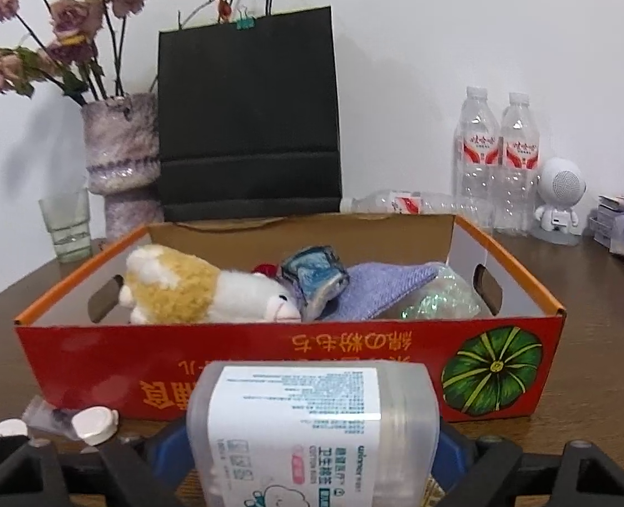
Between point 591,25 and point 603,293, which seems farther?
point 591,25

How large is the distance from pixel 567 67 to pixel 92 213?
2.880ft

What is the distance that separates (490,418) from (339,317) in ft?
0.42

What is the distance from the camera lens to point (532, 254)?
0.52 meters

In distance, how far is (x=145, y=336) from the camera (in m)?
0.21

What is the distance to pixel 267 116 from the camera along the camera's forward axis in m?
0.54

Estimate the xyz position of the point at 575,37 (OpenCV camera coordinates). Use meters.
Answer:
(0.442, -0.394, 0.533)

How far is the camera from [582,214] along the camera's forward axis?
0.63m

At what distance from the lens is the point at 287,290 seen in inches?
11.97

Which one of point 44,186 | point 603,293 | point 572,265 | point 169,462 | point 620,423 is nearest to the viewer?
point 169,462

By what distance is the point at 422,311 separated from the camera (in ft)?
0.88

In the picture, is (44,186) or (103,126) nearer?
(103,126)

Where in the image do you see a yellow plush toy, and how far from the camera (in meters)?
(199,290), 0.255 meters

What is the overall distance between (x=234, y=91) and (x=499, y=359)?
48.3cm

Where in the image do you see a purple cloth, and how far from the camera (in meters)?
(388, 285), 0.253 meters

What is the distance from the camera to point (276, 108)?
21.09 inches

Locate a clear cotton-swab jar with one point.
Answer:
(312, 443)

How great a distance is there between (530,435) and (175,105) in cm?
57.1

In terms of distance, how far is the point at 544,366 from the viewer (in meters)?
0.20

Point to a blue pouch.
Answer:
[312, 274]

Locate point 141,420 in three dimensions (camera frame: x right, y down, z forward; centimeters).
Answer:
(-11.0, 10.3, 23.2)
